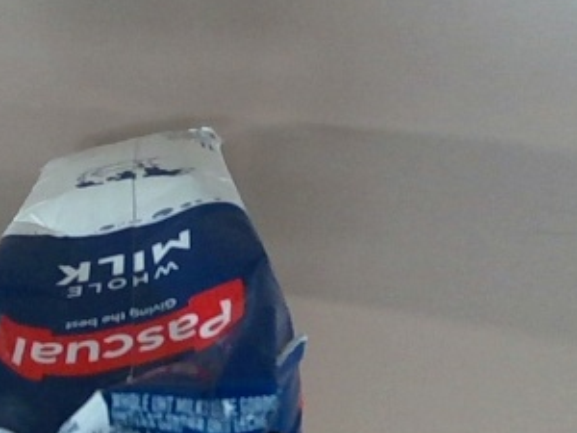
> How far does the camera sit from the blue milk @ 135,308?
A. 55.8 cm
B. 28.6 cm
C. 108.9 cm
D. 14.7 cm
D
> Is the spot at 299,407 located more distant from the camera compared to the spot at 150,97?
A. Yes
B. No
B
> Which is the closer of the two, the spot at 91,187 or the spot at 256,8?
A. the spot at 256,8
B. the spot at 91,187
B
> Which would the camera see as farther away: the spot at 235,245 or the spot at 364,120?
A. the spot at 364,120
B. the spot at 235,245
A
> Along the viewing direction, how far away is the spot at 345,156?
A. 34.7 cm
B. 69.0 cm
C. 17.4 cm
A
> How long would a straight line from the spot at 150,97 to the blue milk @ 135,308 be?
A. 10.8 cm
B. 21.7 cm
B
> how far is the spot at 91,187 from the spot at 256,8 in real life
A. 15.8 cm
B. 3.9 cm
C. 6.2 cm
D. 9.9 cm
A
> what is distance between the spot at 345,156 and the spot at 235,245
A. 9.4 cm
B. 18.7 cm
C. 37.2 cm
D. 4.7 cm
B
